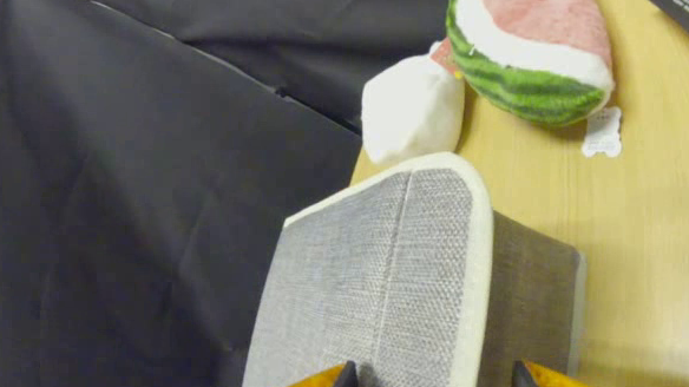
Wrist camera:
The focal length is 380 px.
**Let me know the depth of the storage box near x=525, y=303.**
17.9 centimeters

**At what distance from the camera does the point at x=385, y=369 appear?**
12.8 centimeters

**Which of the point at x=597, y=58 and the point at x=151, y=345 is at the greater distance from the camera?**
the point at x=151, y=345

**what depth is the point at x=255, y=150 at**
101.5 centimeters

